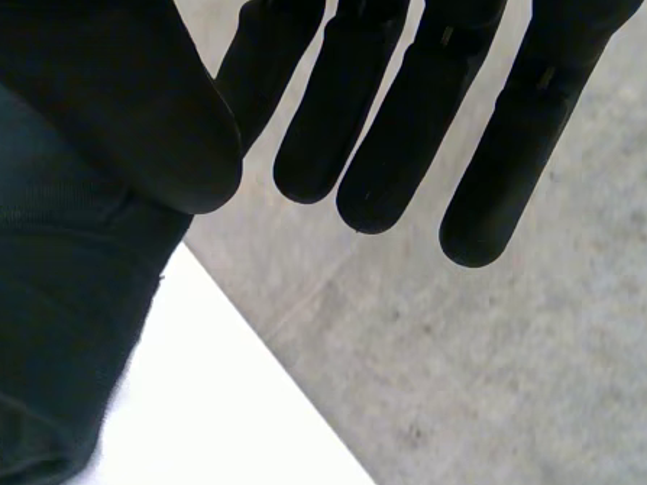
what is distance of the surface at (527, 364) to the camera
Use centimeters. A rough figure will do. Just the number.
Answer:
61
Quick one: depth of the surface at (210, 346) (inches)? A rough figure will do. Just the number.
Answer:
25
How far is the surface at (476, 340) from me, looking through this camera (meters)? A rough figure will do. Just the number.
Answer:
0.63
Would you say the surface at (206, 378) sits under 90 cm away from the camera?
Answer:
Yes.
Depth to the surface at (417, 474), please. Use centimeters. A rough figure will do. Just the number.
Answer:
64
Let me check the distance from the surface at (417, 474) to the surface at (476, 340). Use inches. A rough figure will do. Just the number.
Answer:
6
